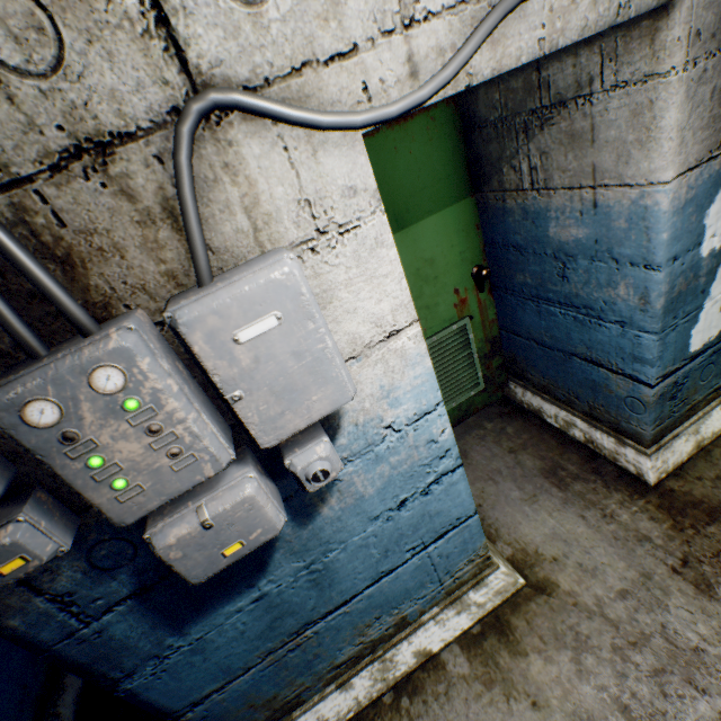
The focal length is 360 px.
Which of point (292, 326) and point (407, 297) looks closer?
point (292, 326)

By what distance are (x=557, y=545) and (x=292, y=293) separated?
203 cm

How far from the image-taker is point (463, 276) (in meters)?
2.38

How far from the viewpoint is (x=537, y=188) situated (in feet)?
5.91

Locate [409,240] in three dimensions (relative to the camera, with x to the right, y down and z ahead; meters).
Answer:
(0.29, -0.71, 2.13)

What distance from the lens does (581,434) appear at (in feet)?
7.72

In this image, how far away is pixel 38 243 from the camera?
696 millimetres

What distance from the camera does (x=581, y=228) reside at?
170cm

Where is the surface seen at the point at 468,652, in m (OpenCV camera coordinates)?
(0.51, 1.38, 1.70)

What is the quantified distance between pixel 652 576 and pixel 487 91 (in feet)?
8.07

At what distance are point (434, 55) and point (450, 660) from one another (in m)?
2.31

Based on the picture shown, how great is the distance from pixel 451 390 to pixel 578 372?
2.73ft

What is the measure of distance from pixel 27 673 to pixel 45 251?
8.86ft

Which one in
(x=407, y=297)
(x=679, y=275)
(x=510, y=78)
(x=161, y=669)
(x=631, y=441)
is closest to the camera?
(x=407, y=297)

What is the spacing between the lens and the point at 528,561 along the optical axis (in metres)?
1.92

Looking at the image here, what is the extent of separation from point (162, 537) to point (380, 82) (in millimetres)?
1177

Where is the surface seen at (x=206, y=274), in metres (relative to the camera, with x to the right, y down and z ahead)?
(-0.33, -0.18, 0.77)

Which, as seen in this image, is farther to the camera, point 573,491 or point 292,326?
point 573,491

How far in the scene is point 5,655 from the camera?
1980 mm

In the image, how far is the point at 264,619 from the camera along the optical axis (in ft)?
4.34

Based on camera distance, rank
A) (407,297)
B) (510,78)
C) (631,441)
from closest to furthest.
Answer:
1. (407,297)
2. (510,78)
3. (631,441)

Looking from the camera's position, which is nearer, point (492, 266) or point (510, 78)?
point (510, 78)

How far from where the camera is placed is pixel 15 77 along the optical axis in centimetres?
58
